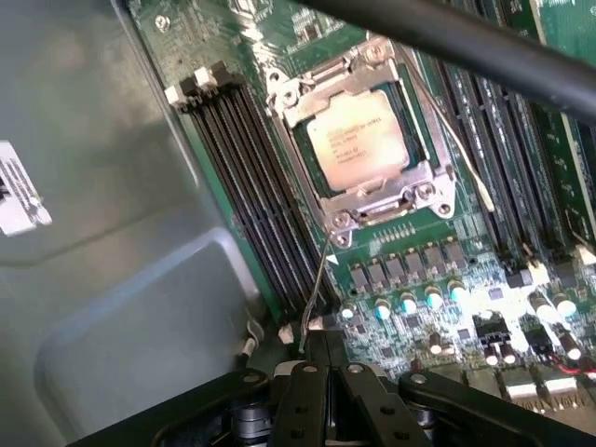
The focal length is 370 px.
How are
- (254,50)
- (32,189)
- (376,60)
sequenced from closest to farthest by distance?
(32,189) → (376,60) → (254,50)

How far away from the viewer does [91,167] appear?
150 millimetres

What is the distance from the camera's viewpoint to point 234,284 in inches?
8.73

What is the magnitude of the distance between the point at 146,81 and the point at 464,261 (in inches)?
7.75

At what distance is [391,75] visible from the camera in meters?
0.167

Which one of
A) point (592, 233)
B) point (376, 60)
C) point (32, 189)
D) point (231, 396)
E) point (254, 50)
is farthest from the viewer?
point (254, 50)

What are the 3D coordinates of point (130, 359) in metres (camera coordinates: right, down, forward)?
(-0.063, 0.050, 0.137)

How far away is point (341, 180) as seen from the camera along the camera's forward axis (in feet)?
0.620

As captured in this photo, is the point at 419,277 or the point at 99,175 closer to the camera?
the point at 99,175

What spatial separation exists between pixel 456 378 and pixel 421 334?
3.0 centimetres

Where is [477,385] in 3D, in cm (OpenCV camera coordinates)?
(9.7, 8.5, 19.6)

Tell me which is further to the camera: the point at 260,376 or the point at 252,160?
the point at 252,160

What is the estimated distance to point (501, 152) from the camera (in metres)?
0.168

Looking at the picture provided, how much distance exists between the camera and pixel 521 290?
0.614 ft

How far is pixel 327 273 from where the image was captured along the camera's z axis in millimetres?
216

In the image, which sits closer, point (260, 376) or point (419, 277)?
point (260, 376)

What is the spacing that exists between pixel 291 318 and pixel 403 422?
14.8 cm

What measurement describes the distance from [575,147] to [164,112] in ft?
0.641

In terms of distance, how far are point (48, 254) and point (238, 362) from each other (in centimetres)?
11.6

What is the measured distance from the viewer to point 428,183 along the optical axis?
7.02 inches

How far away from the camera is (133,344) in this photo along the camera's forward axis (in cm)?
14.0

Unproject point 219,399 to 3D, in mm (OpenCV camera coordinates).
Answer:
(-19, 42, 90)
